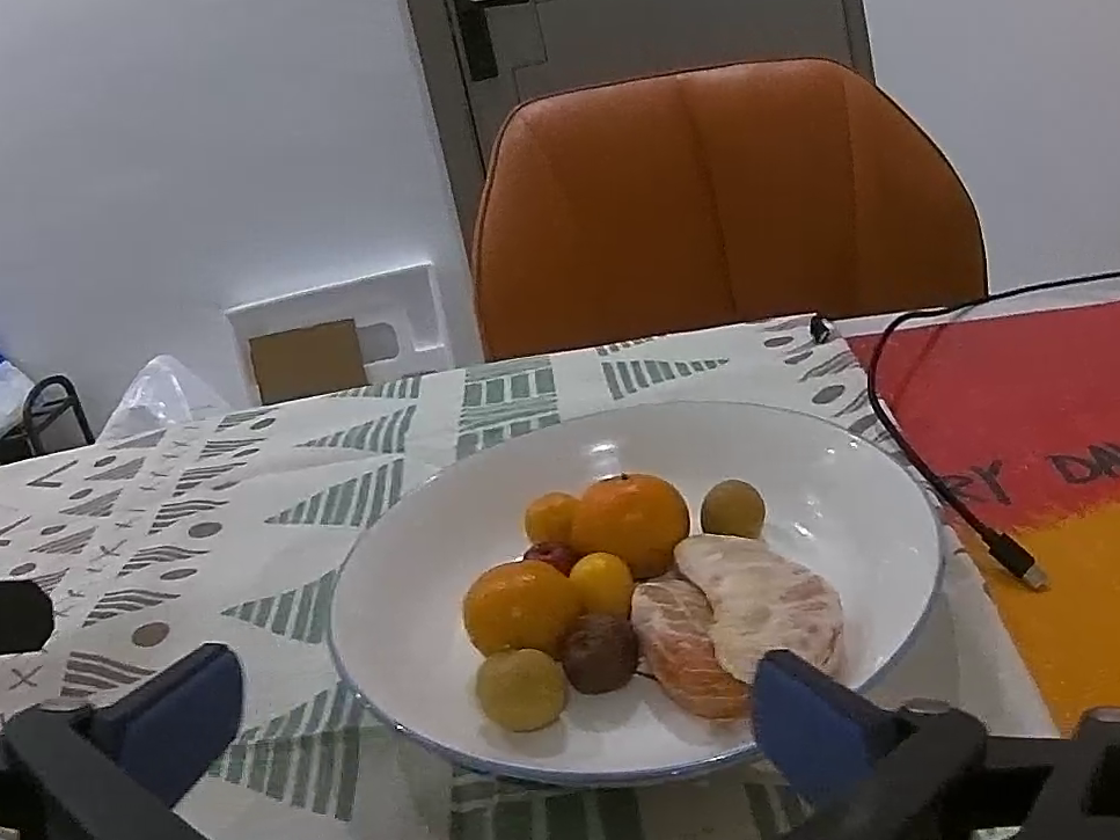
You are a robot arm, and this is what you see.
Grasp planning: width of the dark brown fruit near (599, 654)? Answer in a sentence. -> The estimated width of the dark brown fruit near (599, 654) is 25 mm.
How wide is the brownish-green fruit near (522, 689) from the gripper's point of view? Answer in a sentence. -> The width across the brownish-green fruit near (522, 689) works out to 28 mm.
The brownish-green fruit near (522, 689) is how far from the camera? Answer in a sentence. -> The distance between the lens and the brownish-green fruit near (522, 689) is 252 mm.
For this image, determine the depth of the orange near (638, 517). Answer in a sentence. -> The orange near (638, 517) lies at roughly 309 mm from the camera.
